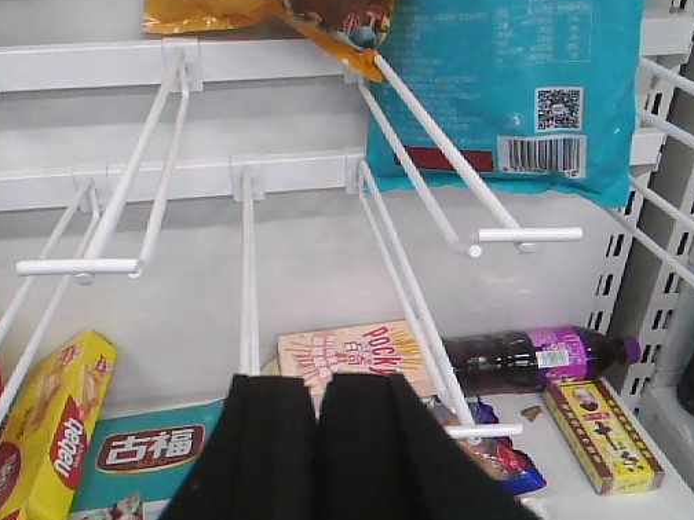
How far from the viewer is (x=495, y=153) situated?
1.582 ft

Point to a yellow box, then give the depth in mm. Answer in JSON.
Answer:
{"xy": [33, 450], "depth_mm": 530}

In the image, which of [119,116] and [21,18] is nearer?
[21,18]

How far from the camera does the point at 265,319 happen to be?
66.3 centimetres

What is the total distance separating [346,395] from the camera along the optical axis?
0.111 meters

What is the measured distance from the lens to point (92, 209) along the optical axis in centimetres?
54.1

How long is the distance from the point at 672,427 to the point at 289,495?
2.573 feet

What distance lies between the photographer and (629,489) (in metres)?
0.613

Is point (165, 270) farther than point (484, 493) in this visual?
Yes

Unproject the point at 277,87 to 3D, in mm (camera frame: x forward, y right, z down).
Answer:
(535, -55, -137)

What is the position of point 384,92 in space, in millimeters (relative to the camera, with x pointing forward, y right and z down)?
(494, 27, -122)

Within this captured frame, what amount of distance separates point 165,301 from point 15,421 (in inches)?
6.37

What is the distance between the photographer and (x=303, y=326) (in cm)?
67.8

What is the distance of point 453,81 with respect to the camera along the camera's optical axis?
46.2 cm

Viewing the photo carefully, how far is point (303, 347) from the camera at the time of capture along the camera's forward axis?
0.657 meters

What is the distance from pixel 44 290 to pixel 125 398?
15.1 centimetres

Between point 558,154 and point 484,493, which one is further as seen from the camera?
point 558,154

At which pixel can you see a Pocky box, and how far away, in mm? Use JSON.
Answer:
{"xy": [357, 348], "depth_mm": 652}

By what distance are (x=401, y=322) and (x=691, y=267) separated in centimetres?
30.3

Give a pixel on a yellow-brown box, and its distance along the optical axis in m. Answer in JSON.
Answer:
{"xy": [602, 434], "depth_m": 0.646}

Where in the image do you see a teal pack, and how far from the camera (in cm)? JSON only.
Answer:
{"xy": [149, 450], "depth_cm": 57.6}

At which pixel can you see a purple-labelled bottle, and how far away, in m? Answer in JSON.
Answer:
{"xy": [536, 354], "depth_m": 0.695}
